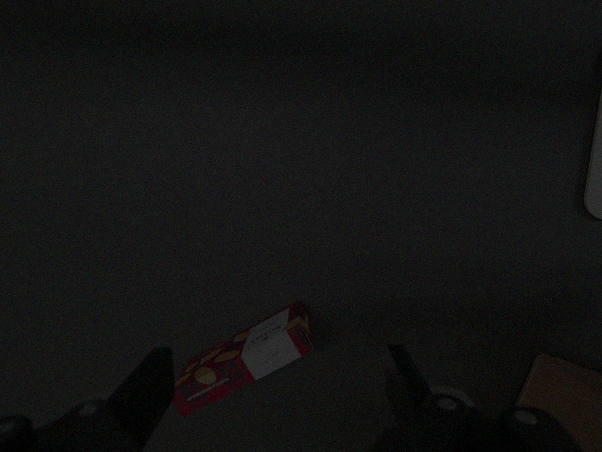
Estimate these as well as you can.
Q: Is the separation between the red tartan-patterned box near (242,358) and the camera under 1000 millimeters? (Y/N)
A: Y
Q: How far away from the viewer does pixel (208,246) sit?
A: approximately 558 millimeters
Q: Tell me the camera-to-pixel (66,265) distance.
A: approximately 564 millimeters
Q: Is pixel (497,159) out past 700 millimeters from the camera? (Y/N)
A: N
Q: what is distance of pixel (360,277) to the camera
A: approximately 565 millimeters
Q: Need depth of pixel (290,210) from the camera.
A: approximately 548 millimeters
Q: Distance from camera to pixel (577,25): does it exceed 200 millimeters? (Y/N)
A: Y
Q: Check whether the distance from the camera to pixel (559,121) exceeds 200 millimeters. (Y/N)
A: Y
